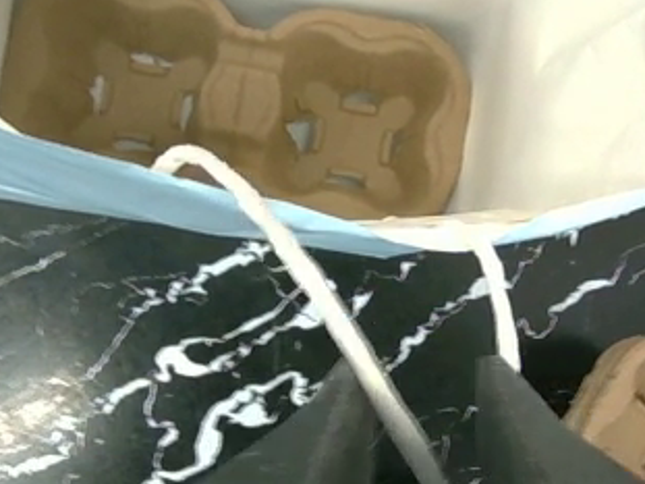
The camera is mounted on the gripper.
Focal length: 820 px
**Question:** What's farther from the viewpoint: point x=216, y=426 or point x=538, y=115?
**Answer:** Checking point x=216, y=426 against point x=538, y=115, the farther from the camera turns out to be point x=216, y=426.

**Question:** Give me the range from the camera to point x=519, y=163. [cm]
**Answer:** The depth of point x=519, y=163 is 31.2 cm.

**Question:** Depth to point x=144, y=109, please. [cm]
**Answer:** The estimated depth of point x=144, y=109 from the camera is 43.6 cm.

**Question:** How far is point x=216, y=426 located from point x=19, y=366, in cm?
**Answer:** As the crow flies, point x=216, y=426 to point x=19, y=366 is 10.1 cm.

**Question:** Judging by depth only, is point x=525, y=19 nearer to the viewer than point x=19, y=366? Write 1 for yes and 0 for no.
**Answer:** 1

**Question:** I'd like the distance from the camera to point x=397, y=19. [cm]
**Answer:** Looking through the camera, point x=397, y=19 is about 39.5 cm away.

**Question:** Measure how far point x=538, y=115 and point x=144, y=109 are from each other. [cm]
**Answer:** The distance of point x=538, y=115 from point x=144, y=109 is about 22.2 cm.

